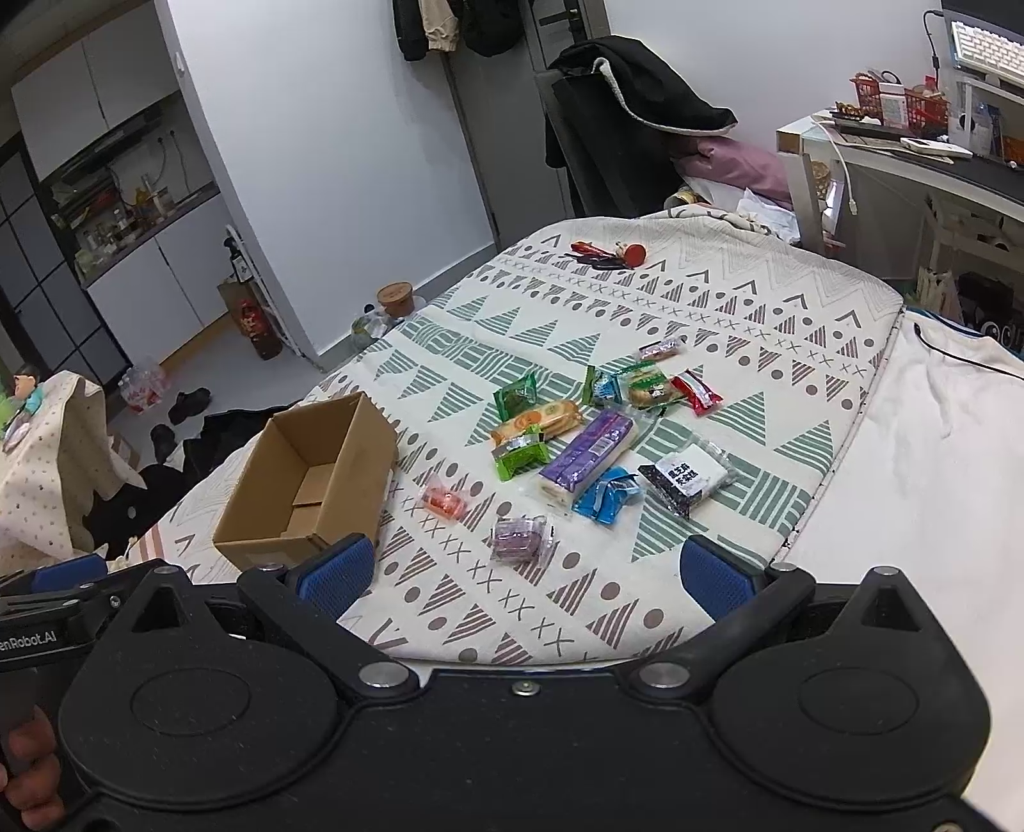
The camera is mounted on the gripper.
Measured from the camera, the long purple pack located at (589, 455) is 0.463 metres away.
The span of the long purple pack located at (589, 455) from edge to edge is 0.045 metres.
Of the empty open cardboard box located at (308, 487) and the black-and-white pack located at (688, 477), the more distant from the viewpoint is the empty open cardboard box.
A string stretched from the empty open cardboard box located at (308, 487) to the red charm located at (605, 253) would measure 0.621 metres.
